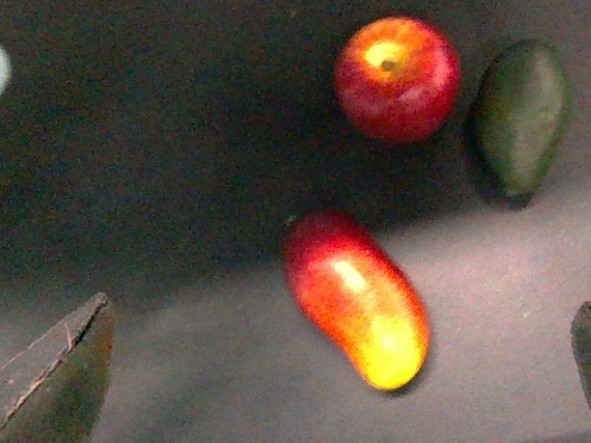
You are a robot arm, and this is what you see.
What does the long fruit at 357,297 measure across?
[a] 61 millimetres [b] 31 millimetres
[a]
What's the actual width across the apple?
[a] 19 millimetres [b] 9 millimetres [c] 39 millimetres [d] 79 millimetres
[d]
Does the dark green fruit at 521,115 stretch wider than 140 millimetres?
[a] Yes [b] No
[b]
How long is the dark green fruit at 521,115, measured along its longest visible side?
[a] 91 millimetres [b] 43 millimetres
[a]
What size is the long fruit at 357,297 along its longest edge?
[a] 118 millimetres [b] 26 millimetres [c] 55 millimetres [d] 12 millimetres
[a]
